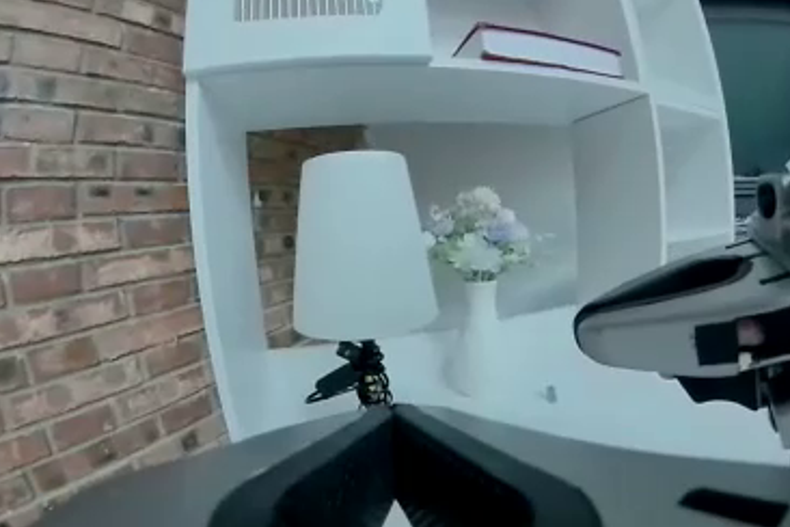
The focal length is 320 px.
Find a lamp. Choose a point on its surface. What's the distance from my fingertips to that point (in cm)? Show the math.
Where the fingertips would meet: pixel (408, 388), depth ≈ 11.0 cm
Lamp: pixel (363, 281), depth ≈ 28.4 cm
Forward = object depth - fingertip depth = 28.4 - 11.0 = 17.4 cm
Right of the fingertips ≈ -2.8 cm
Down from the fingertips ≈ -1.5 cm
Straight-line distance = √(forward² + right² + down²) = √(17.4² + (-2.8)² + (-1.5)²) = 17.7 cm
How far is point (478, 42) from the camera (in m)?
0.391
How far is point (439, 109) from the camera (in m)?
0.544
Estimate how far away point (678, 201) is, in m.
0.618
